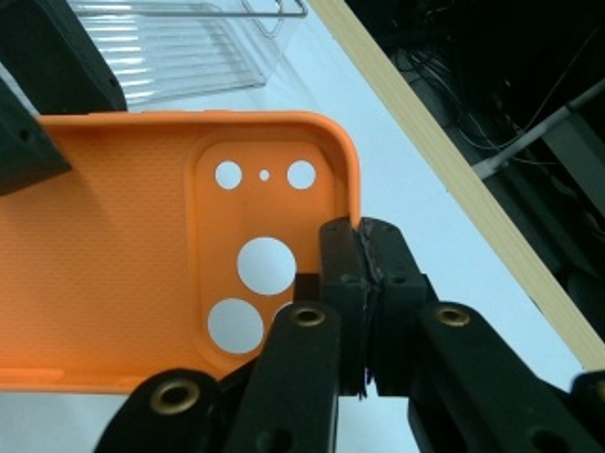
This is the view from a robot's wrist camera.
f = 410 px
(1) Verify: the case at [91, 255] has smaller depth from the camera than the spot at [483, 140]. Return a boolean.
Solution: true
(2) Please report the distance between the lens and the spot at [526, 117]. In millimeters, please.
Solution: ~1712 mm
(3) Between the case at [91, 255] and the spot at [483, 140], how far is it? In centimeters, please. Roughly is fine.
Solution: ~185 cm
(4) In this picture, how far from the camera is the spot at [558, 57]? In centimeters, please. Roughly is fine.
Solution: ~147 cm
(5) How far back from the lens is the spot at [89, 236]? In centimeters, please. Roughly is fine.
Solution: ~10 cm
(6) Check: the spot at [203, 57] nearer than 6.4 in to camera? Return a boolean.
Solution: false
